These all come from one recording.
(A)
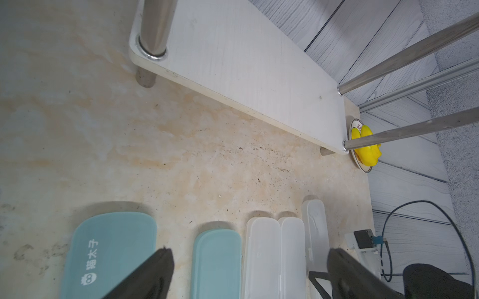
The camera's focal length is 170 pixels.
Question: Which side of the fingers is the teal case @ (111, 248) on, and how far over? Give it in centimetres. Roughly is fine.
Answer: left 14 centimeters

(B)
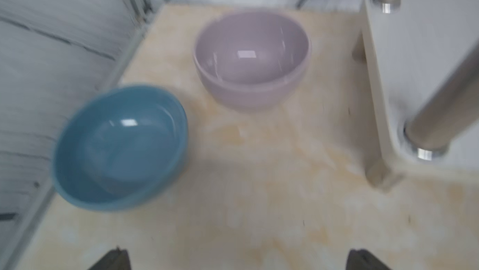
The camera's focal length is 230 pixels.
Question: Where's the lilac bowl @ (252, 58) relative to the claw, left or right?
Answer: right

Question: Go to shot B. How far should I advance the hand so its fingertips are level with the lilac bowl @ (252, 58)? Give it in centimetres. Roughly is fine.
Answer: 21 centimeters

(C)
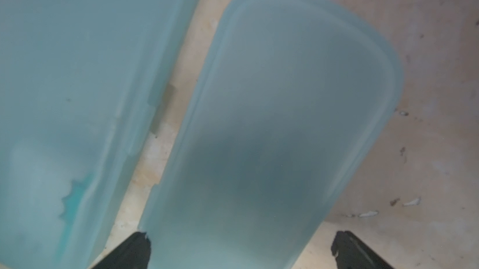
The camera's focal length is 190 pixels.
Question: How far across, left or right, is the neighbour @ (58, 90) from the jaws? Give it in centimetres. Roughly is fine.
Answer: left 9 centimeters

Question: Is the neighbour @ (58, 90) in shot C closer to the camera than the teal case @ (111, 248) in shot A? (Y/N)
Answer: Y

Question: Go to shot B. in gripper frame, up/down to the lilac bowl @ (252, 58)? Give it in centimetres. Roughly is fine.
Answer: up 3 centimeters

